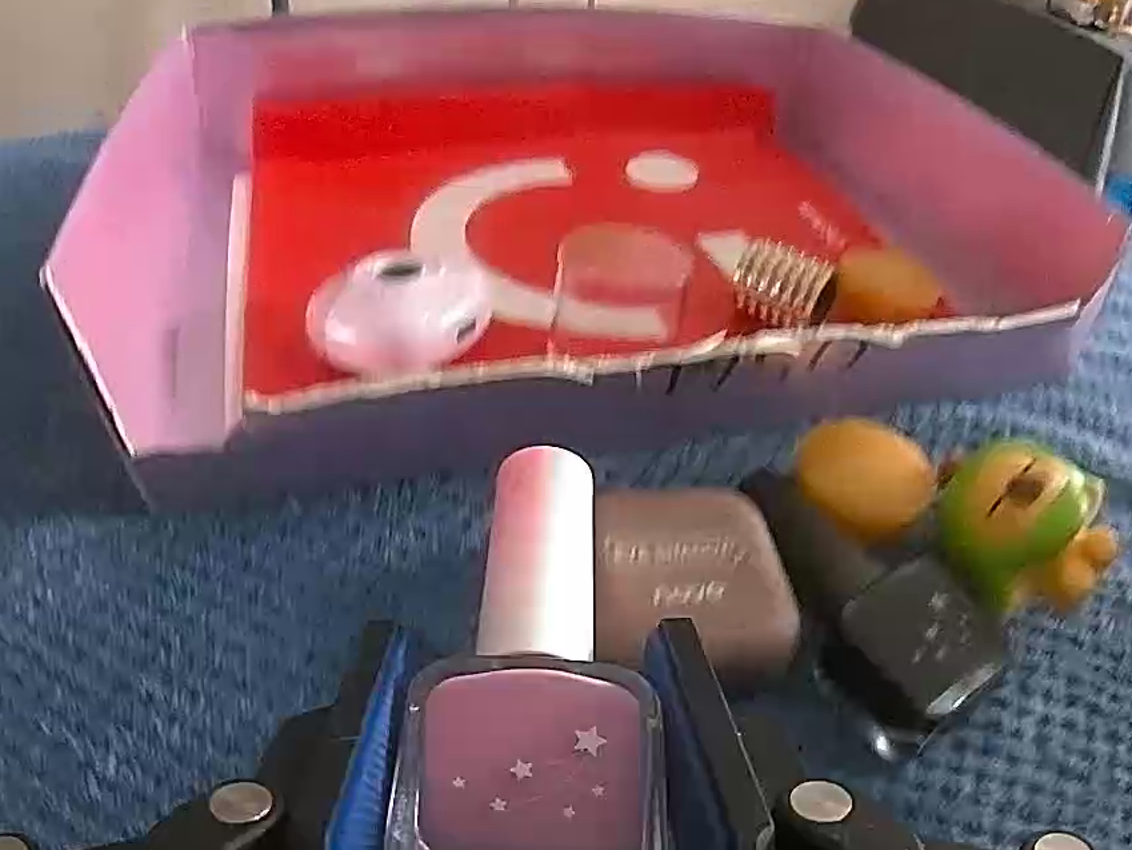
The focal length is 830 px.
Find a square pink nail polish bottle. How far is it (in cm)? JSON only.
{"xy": [528, 783], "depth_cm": 9.1}
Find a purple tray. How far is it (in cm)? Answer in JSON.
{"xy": [1024, 247], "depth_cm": 26.9}
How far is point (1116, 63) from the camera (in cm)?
90.4
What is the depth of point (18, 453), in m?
0.20
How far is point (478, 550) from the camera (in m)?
0.19
